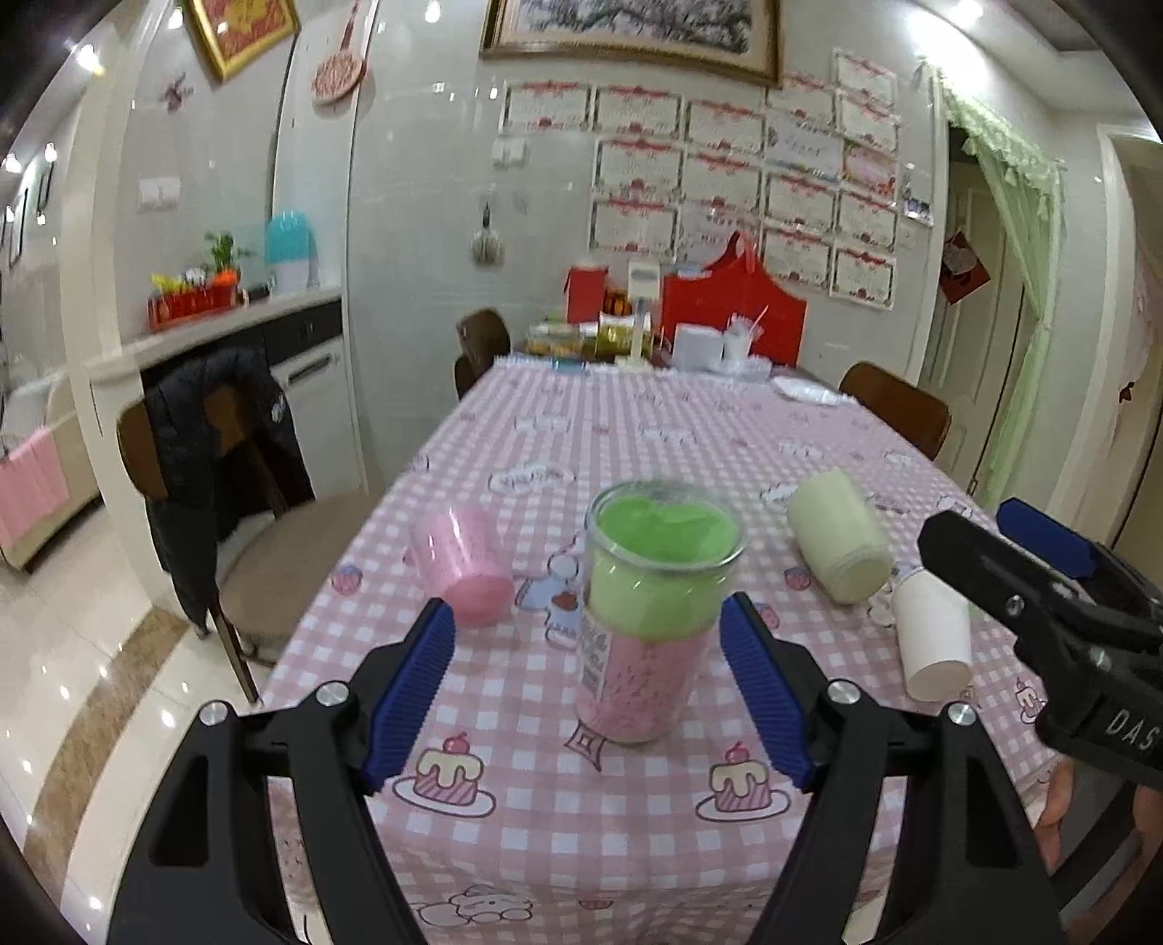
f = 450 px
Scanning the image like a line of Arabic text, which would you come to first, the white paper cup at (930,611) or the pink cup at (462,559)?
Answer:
the white paper cup
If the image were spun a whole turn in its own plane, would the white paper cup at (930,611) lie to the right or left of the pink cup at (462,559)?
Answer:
right
